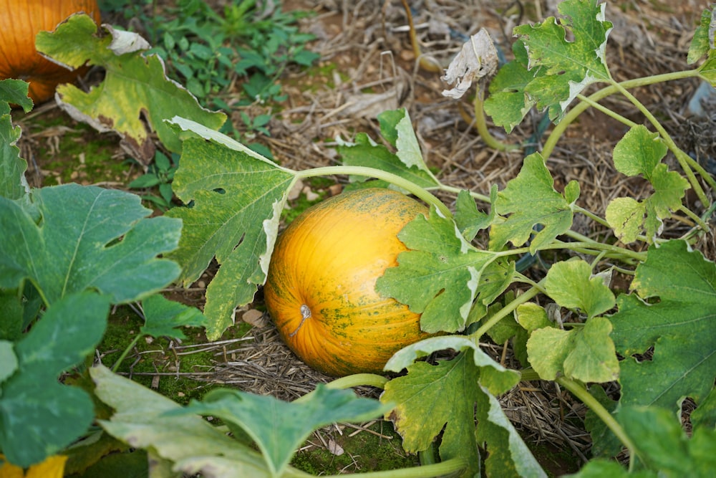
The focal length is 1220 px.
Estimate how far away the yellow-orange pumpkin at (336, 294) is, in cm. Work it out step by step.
Edges: (346, 192), (346, 374)
Physical span ≈ 20.1 cm
Span in pixels = 374 − 192 = 182 px
Depth = focal length × physical span ÷ span in pixels = 1220 × 20.1 ÷ 182 = 134.7 cm
